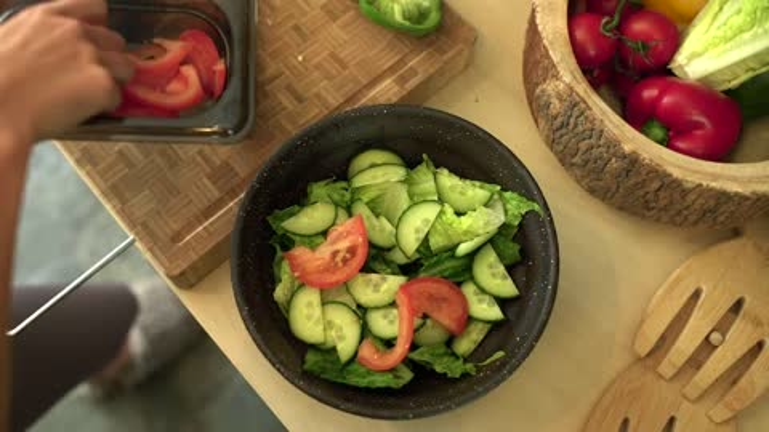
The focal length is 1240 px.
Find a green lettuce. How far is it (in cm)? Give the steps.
Pixel: (354, 372)
Opposite edges: (305, 362), (407, 383)
Size in pixels = sqrt((407 - 305)^2 + (383 - 362)^2) = 104 px
Physical size: about 7.9 cm
Distance = focal length * physical size / size in pixels = 1240 * 7.9 / 104 = 94.2 cm
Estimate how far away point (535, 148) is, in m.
1.068
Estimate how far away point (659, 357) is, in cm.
99.1
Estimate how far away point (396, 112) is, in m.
0.965
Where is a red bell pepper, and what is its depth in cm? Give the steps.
Pixel: (684, 117)
Opposite edges: (628, 96), (739, 135)
Size in pixels = sqrt((739 - 628)^2 + (135 - 96)^2) = 118 px
Physical size: about 9.2 cm
Distance = focal length * physical size / size in pixels = 1240 * 9.2 / 118 = 96.7 cm
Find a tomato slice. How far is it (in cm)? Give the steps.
Pixel: (332, 256)
Opposite edges: (297, 277), (367, 236)
Size in pixels = sqrt((367 - 297)^2 + (277 - 236)^2) = 81 px
Physical size: about 6.3 cm
Distance = focal length * physical size / size in pixels = 1240 * 6.3 / 81 = 96.4 cm
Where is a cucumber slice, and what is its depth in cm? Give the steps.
Pixel: (342, 330)
Opposite edges: (335, 303), (350, 359)
Size in pixels = sqrt((350 - 335)^2 + (359 - 303)^2) = 58 px
Physical size: about 4.4 cm
Distance = focal length * physical size / size in pixels = 1240 * 4.4 / 58 = 94.1 cm
